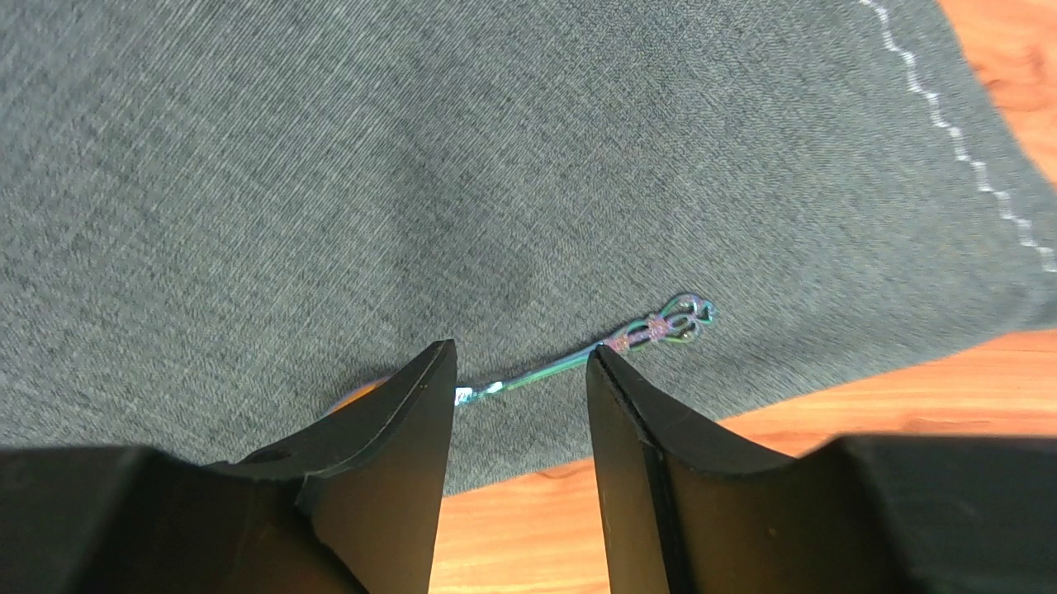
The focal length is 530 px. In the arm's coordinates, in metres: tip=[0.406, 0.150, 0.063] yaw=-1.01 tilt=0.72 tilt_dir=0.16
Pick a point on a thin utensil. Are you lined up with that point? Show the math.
Thin utensil: pixel (644, 330)
Going straight down, the gripper lands at: (482, 319)
Gap right in the picture ≈ 0.065 m
Gap up in the picture ≈ -0.011 m
Picture right, in the arm's axes = (cos(yaw), sin(yaw)) = (cos(-1.01), sin(-1.01)) = (0.532, -0.847)
Picture up, in the arm's axes = (-sin(yaw), cos(yaw)) = (0.847, 0.532)
Move = gap right × picture right + gap up × picture up = 0.065 × (0.532, -0.847) + (-0.011) × (0.847, 0.532) = (0.025, -0.061) m
Target = tip + move = (0.406, 0.150) + (0.025, -0.061) = (0.431, 0.089) m
Distance to move = √(0.025² + (-0.061)²) = 0.066 m
Lined up (within 0.02 m)? 0.066 ≥ 0.02, so no
